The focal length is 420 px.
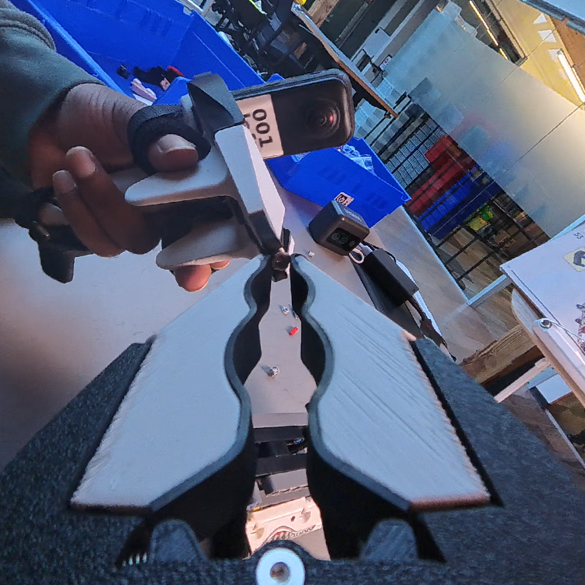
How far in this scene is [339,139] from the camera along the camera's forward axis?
0.919 feet

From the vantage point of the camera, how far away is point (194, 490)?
0.211 ft

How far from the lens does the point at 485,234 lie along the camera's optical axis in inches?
195.17

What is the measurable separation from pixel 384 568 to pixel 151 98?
0.626 m

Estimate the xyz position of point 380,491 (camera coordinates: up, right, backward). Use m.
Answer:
(-0.031, 0.014, -0.065)

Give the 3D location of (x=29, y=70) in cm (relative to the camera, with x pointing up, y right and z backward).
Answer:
(12.2, -14.6, -23.4)

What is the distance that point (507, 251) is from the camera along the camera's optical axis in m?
4.744

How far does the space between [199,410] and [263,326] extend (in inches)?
13.11

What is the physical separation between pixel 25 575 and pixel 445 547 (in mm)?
56

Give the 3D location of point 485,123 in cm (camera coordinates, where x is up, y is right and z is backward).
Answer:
(186.0, 213.2, -478.6)

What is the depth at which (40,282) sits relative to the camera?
0.274m

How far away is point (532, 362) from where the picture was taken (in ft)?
6.541

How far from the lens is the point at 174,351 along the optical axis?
9.2 centimetres

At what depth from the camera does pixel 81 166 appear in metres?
0.206

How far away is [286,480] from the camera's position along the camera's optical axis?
20.5 cm
